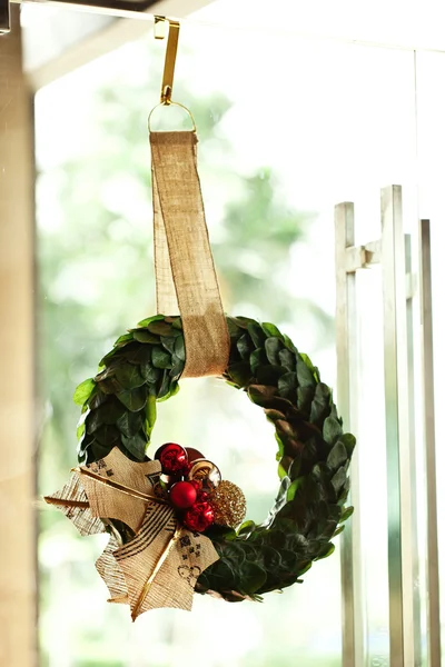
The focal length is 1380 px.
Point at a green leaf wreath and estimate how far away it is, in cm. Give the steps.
Position in the image: (282, 406)
Endpoints: (124, 335), (333, 546)
Apparent size = √((333 - 124)² + (546 - 335)²) = 297 px
Physical size ≈ 37.4 cm
Distance = focal length · physical size / apparent size = 1380 · 37.4 / 297 = 173.8 cm
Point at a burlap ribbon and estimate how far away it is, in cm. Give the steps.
Position in the image: (186, 254)
Endpoints: (166, 133), (206, 374)
Apparent size = √((206 - 166)² + (374 - 133)²) = 244 px
Physical size ≈ 31.4 cm
Distance = focal length · physical size / apparent size = 1380 · 31.4 / 244 = 177.6 cm
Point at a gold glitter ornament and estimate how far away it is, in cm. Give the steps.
Position in the image: (228, 504)
Endpoints: (224, 479), (231, 527)
Apparent size = √((231 - 224)² + (527 - 479)²) = 49 px
Physical size ≈ 6.1 cm
Distance = focal length · physical size / apparent size = 1380 · 6.1 / 49 = 171.8 cm
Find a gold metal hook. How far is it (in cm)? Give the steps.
Position in the image: (168, 65)
Endpoints: (165, 17), (194, 131)
Apparent size = √((194 - 165)² + (131 - 17)²) = 118 px
Physical size ≈ 15.4 cm
Distance = focal length · physical size / apparent size = 1380 · 15.4 / 118 = 180.1 cm
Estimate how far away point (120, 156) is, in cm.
179.6
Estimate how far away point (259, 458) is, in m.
1.842
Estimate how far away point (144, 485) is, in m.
1.677
